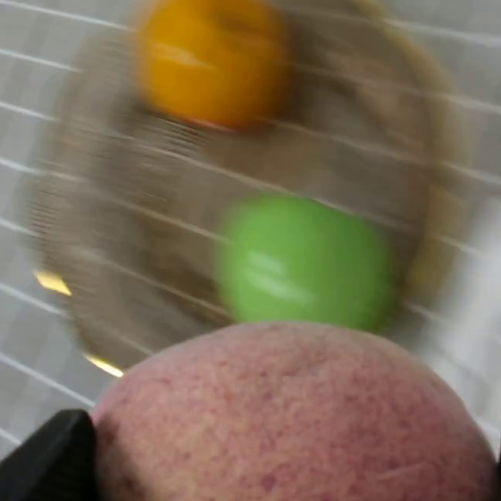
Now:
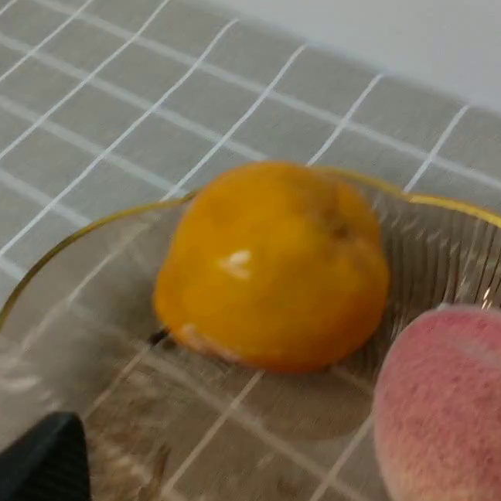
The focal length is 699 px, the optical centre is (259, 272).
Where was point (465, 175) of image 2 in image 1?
out of view
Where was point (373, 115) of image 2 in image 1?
out of view
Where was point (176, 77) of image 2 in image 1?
out of view
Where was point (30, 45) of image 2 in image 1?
out of view
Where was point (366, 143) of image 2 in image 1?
out of view
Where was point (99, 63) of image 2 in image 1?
out of view
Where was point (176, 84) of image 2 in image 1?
out of view
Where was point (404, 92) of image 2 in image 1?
out of view
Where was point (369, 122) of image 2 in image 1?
out of view
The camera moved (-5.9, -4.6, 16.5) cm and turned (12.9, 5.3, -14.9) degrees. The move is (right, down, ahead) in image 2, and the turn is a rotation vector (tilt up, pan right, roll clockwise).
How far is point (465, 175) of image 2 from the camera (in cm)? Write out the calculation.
Match in image 1: out of view, so can't triangulate
Depth ≈ 30.3 cm
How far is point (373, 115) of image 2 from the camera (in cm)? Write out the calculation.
Match in image 1: out of view, so can't triangulate
Depth ≈ 32.4 cm
